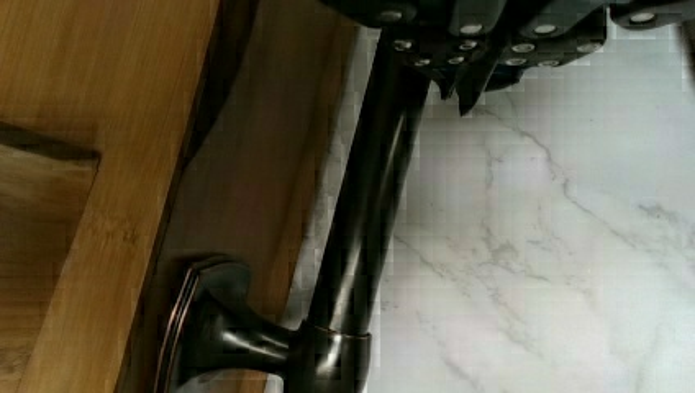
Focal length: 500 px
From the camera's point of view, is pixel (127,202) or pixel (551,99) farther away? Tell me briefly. Pixel (551,99) is further.
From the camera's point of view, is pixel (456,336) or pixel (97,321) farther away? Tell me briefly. Pixel (456,336) is further.
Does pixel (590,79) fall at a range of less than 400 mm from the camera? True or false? True
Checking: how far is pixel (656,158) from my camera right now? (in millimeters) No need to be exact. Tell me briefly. 231 mm from the camera.
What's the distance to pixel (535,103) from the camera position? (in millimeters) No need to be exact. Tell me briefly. Estimated at 245 mm.
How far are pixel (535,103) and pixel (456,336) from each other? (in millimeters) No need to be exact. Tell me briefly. The distance is about 118 mm.
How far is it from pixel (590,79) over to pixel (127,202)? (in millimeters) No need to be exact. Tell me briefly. Around 211 mm.
